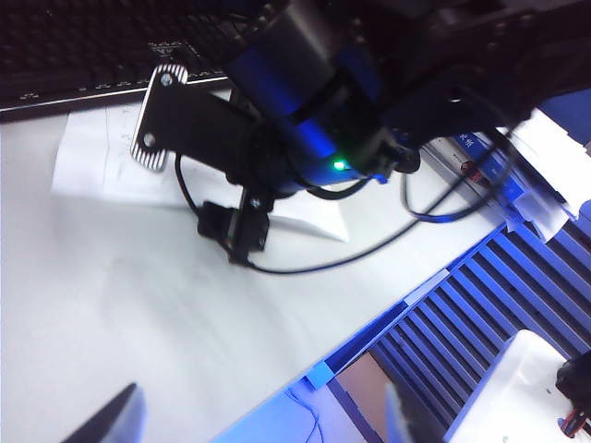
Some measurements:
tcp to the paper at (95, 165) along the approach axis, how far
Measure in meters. The remaining forward travel before the fingers are even with the paper at (95, 165) is 0.291 m.
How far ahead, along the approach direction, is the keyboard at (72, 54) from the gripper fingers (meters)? The along-axis distance from the fingertips to the keyboard at (72, 54) works out to 0.374 m.
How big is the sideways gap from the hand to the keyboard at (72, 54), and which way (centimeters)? I need to move sideways to line up with the keyboard at (72, 54), and the move is 22.0 cm left.
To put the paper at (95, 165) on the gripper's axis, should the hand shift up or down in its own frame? In the tool frame, pointing straight at the paper at (95, 165) requires the gripper to move down.
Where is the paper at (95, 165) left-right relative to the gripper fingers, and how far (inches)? The horizontal offset in the image from the tool tip to the paper at (95, 165) is 7.1 in left.
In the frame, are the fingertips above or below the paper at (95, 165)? In the frame, the fingertips are below the paper at (95, 165).
